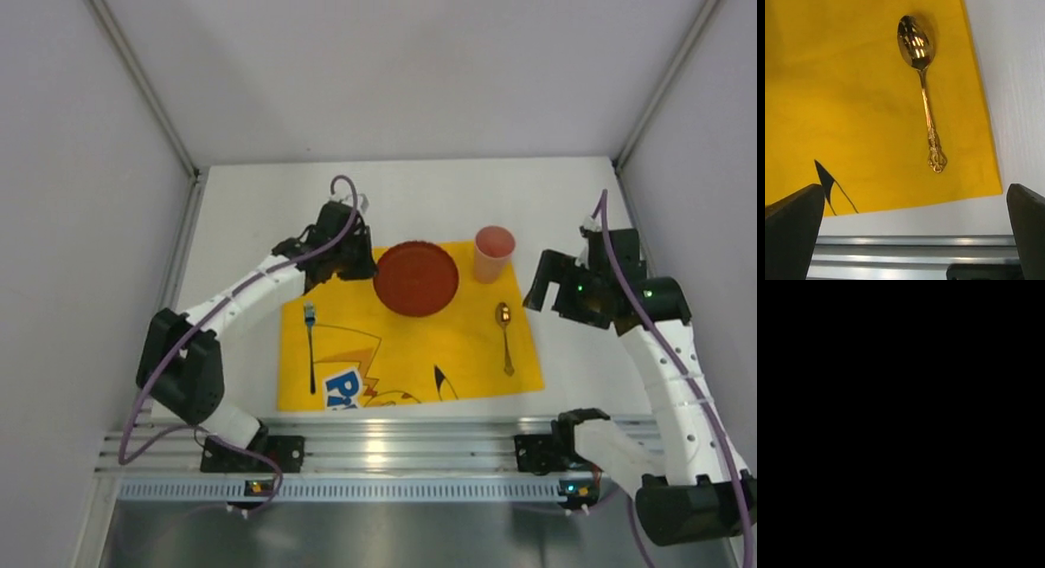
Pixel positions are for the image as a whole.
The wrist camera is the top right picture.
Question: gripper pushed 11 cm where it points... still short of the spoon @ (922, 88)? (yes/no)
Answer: yes

